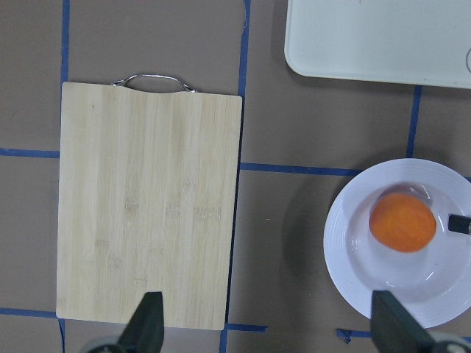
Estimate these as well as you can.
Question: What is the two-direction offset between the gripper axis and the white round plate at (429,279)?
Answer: The gripper should go 10.3 in right and 5.0 in down.

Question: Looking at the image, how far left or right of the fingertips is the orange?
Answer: Roughly 7.8 in right.

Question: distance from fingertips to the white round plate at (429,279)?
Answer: Approximately 17.1 in.

